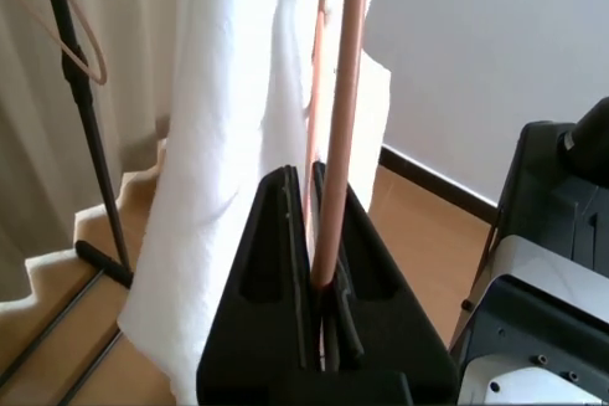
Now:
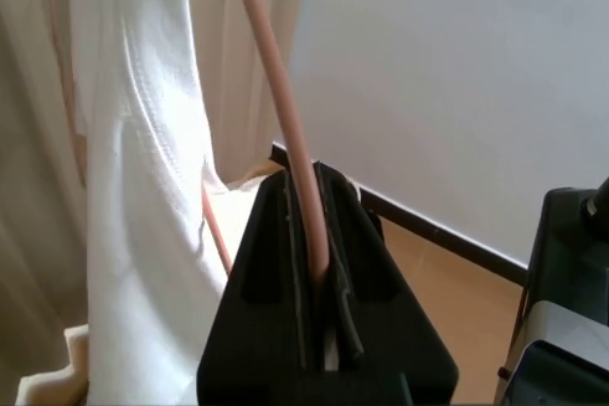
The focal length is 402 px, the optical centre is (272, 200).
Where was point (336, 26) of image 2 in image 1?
out of view
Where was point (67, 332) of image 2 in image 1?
[28, 263]
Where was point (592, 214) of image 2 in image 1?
[568, 148]
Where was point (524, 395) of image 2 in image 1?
[484, 326]
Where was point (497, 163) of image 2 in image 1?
[472, 96]
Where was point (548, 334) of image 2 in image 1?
[514, 268]
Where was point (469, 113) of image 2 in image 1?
[449, 42]
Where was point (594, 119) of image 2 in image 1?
[573, 53]
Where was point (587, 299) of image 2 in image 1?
[554, 234]
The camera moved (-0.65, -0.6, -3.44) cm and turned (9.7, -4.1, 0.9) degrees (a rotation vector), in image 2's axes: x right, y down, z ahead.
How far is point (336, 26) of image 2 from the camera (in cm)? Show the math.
In image 1: out of view, so can't triangulate
Depth ≈ 137.3 cm
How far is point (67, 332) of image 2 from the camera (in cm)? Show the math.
In image 1: (28, 263)
Lens distortion: small
Corrected for the turn = (28, 263) rotated by (-9.7, 4.1, -0.9) degrees = (58, 335)
Parallax in x = 58 − 67 = -9 px, too small to triangulate
Depth ≈ 107.0 cm
